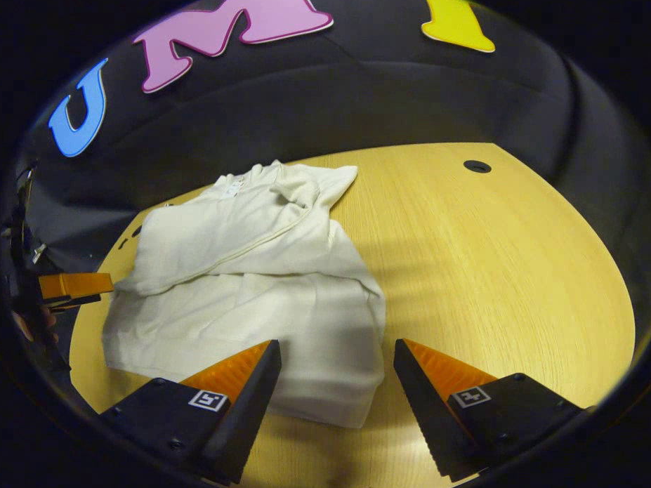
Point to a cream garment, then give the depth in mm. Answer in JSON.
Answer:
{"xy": [258, 271], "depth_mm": 259}

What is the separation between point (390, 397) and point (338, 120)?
19.45 inches

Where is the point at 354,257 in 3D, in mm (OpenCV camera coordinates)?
(32, 17, 247)

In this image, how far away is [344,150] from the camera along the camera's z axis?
1.531 ft

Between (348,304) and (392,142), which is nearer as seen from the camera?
(348,304)

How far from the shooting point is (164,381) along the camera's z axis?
0.064 meters

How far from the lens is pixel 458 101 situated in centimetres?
31.6

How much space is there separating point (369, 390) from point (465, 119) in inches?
22.48

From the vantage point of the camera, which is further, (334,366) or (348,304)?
(348,304)

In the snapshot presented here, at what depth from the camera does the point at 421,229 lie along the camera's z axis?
264 mm

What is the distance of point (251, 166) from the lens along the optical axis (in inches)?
19.44

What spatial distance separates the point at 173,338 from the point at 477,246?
1.276 ft

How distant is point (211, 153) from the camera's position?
1.413 ft

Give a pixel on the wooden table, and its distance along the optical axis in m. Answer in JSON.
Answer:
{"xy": [496, 271], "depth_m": 0.193}

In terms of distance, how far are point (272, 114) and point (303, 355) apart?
0.448m

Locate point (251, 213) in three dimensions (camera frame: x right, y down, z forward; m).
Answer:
(-0.120, -0.057, 0.349)

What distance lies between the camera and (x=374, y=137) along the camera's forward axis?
1.410 ft

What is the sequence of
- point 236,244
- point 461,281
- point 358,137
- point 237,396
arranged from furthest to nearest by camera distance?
1. point 358,137
2. point 236,244
3. point 461,281
4. point 237,396

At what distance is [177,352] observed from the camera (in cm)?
18.9
